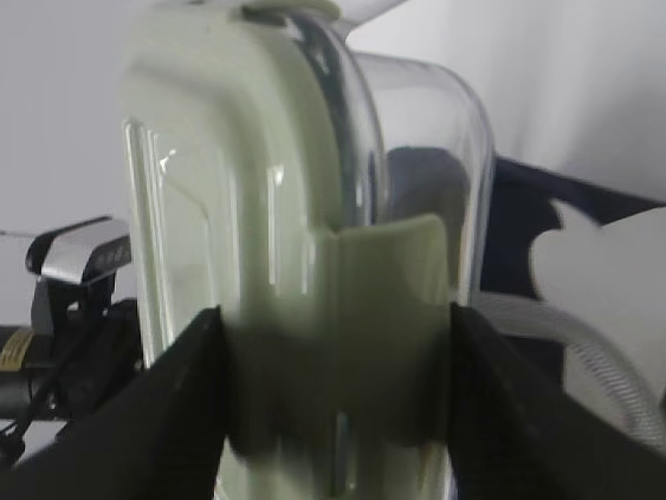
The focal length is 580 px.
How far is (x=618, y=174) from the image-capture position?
37.7cm

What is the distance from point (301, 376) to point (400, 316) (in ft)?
0.06

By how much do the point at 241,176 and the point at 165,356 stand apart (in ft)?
0.10

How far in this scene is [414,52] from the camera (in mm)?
661

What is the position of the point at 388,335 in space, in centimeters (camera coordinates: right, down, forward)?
(0.9, 1.4, 9.4)

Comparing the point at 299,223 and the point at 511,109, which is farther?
the point at 511,109

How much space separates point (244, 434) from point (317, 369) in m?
0.03

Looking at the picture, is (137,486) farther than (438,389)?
No

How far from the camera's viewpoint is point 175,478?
84mm

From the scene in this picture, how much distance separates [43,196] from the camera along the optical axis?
0.80 metres

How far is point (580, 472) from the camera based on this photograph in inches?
2.59

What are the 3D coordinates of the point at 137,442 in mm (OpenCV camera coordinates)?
(-24, 24, 74)

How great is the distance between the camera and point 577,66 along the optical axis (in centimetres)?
42.0

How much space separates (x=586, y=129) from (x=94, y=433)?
40.7 cm

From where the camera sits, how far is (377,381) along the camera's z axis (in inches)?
3.79

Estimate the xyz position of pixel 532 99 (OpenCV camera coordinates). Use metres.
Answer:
(0.162, -0.122, 0.466)

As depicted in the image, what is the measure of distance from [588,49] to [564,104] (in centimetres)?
4.1

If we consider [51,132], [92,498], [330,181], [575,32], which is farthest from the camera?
[51,132]

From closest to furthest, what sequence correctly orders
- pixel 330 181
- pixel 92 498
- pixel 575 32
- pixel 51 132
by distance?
pixel 92 498, pixel 330 181, pixel 575 32, pixel 51 132

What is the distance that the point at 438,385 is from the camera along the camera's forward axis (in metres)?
0.10

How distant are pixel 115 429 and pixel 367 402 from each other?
0.04 metres

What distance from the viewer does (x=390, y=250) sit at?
0.09m

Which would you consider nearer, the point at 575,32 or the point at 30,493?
the point at 30,493
